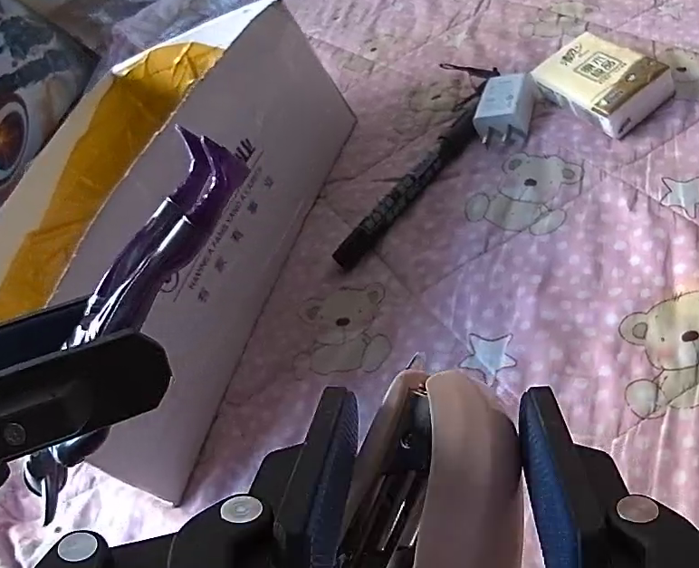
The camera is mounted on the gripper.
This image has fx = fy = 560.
From this vantage point, how far off is the spot at pixel (420, 275)? No need to be exact. 30 cm
For the log: distance between the spot at pixel (38, 275) and the spot at pixel (218, 173)? No need to be exact. 38 cm
What's the range from the camera to the spot at pixel (292, 66)? No need to be exact. 35 cm
Between the spot at pixel (292, 66) and the spot at pixel (9, 559), what's the distance? No need to be exact. 41 cm
